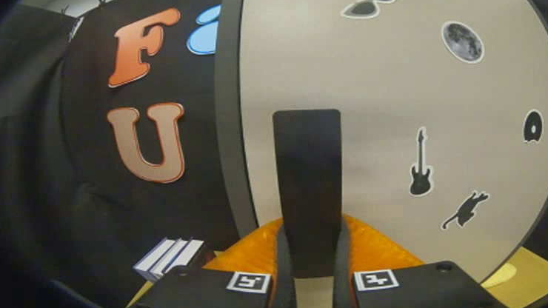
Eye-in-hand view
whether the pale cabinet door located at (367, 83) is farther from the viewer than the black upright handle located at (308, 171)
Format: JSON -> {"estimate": true}
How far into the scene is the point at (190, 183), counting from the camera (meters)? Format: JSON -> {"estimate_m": 0.68}
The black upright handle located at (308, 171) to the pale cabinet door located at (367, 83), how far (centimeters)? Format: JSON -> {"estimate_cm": 8}
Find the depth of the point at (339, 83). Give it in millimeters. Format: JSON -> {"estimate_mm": 141}
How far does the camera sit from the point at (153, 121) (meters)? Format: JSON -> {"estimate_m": 0.65}
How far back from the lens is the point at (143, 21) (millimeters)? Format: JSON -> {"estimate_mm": 672}
